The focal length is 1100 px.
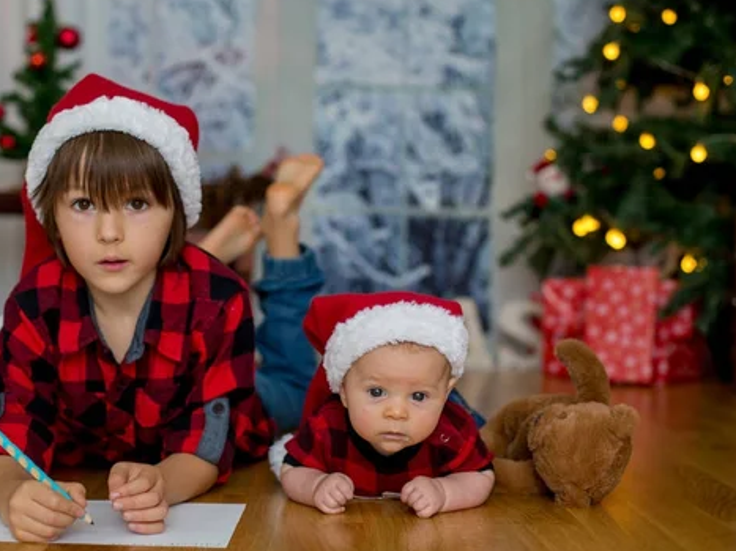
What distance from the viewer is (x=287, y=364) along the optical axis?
207 cm

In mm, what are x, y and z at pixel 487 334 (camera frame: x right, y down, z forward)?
(409, 202, 3772)

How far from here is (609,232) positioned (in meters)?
3.31

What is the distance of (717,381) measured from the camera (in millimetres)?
3363

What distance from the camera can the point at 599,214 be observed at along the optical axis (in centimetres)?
335

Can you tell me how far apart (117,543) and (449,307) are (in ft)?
1.74

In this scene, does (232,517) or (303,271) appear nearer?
(232,517)

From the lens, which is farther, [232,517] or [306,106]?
[306,106]

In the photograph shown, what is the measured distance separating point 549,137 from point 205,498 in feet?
8.15

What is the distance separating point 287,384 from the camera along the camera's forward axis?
6.77ft

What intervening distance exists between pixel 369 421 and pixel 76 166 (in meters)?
0.51

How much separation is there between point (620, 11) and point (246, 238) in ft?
5.50

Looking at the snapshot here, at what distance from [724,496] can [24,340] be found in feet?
3.40

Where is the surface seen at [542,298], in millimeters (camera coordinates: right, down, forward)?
(559, 73, 3529)

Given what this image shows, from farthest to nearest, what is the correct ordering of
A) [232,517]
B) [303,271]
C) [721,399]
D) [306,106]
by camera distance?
[306,106], [721,399], [303,271], [232,517]

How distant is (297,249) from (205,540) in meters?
0.90

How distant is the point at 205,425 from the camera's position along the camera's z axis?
155 cm

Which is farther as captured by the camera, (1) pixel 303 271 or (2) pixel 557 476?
(1) pixel 303 271

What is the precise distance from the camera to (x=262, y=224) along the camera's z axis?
6.85 feet

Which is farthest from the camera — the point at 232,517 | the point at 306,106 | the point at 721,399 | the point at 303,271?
the point at 306,106

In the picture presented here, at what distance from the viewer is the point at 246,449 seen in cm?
176

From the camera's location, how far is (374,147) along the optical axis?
377 centimetres

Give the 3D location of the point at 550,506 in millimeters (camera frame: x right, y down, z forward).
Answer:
(252, 319, 1528)
